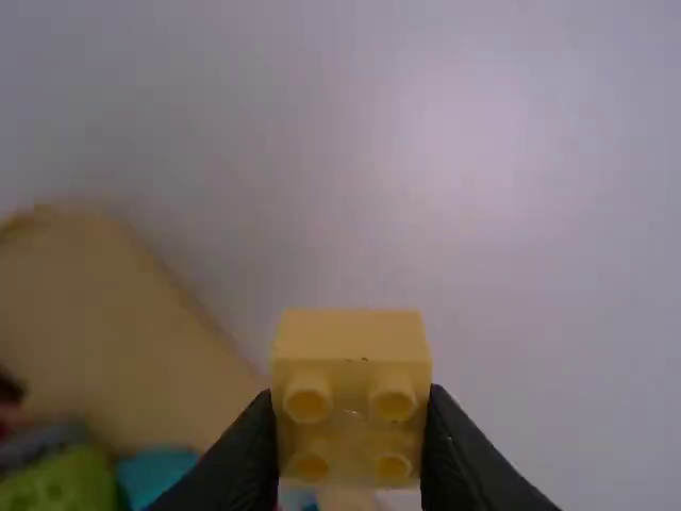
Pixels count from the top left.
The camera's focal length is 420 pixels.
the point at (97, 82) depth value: 16.4 centimetres
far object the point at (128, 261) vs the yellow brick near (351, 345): the point at (128, 261)
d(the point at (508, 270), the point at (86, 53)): 20.0 centimetres
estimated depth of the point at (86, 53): 16.0 centimetres
